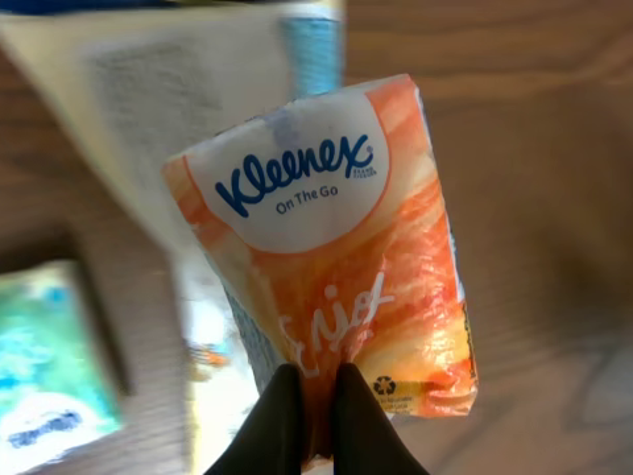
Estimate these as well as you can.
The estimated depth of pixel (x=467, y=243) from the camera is 0.253 m.
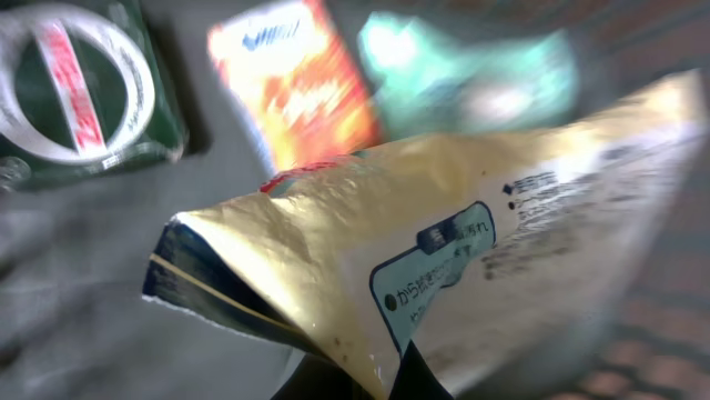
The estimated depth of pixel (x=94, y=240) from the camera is 0.160 m.
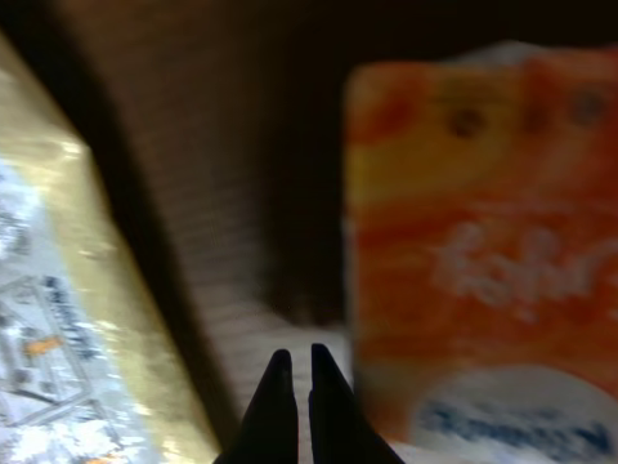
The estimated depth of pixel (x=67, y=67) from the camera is 0.102 m.
